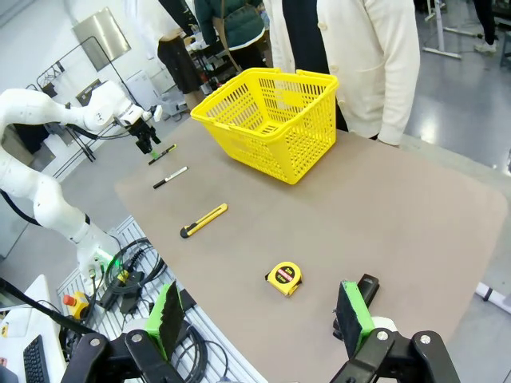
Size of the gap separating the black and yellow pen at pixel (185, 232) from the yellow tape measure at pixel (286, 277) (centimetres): 24cm
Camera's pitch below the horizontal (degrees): 43°
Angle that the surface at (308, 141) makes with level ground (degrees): 82°
